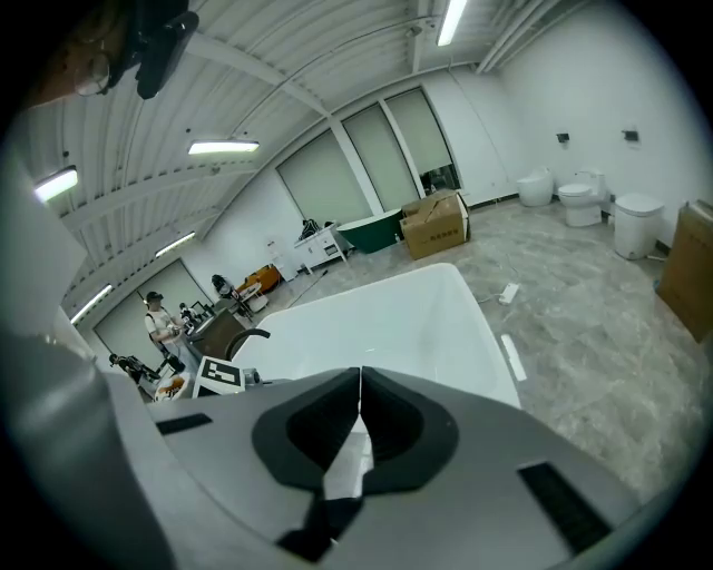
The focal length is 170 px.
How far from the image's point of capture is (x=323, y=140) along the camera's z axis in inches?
109.23

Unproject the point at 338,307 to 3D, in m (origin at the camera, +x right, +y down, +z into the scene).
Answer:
(-0.144, 0.144, 1.087)

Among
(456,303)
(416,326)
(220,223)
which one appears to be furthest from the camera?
(220,223)

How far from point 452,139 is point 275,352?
13.396 feet

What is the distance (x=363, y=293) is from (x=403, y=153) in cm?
316.8

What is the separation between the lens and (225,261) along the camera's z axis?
485.1cm

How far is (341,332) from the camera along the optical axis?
1152mm

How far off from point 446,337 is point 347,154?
11.837 ft

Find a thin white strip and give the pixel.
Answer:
[513,357]

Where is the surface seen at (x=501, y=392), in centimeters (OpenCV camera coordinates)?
(33.0, 24.9, 28.3)

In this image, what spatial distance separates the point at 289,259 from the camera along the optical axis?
4367 millimetres

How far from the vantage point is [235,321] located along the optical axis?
1829 mm

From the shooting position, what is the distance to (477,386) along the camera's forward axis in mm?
404

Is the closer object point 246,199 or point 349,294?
point 349,294

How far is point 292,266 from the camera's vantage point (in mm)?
4441

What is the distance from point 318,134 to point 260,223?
2.610m

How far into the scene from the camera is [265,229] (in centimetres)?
402.8
